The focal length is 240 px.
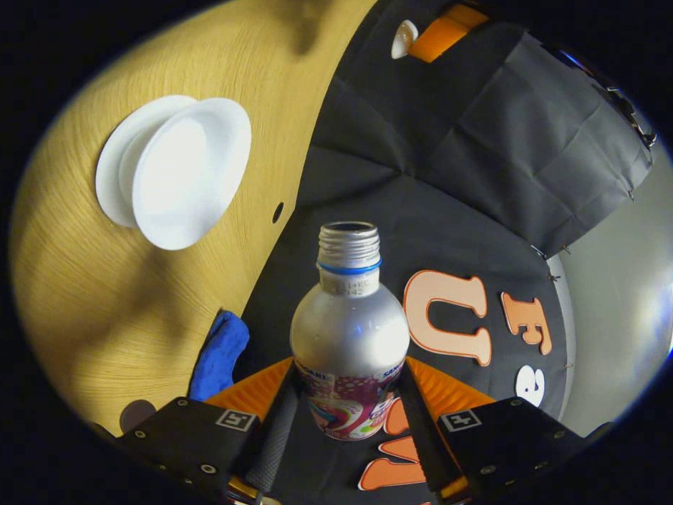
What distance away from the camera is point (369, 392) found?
9.8cm

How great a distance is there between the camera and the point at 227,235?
1.071 feet

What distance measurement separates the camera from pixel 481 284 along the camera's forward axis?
0.700 m

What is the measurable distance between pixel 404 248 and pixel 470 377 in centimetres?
50.6

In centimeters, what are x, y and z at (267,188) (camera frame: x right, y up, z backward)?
(-13.7, 14.3, -43.1)

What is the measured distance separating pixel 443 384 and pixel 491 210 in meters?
1.099

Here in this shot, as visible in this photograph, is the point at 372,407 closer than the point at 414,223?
Yes

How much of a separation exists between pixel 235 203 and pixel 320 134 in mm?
658

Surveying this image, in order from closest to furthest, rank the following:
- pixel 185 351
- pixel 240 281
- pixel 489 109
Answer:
pixel 185 351 < pixel 240 281 < pixel 489 109

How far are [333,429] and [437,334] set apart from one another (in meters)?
0.516

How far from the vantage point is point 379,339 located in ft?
0.307

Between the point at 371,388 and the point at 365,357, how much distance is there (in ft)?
0.087

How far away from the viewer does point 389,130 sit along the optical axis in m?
0.746

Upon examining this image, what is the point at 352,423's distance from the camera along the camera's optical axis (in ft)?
0.366

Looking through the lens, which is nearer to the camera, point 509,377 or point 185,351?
point 185,351

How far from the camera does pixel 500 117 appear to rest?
0.571m

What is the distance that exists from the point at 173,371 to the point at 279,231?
557 mm

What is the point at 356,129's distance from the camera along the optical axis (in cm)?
75.6

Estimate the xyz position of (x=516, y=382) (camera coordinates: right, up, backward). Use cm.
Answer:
(58.9, -48.5, -46.7)

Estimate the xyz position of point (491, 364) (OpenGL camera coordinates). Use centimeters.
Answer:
(45.8, -37.5, -50.0)

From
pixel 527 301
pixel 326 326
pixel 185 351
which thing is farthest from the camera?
pixel 527 301

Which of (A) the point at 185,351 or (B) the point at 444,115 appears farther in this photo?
(B) the point at 444,115

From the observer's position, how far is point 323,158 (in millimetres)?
865
